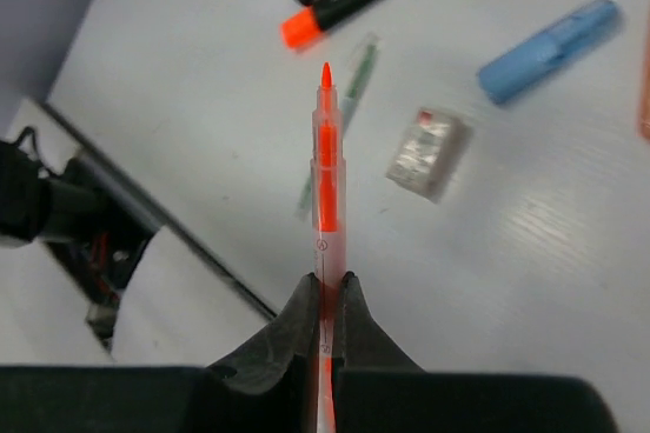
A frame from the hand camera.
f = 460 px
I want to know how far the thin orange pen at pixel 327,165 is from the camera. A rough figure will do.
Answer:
5 inches.
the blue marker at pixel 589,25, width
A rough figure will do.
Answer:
1 inch.
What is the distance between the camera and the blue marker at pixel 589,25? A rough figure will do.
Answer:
10 inches.
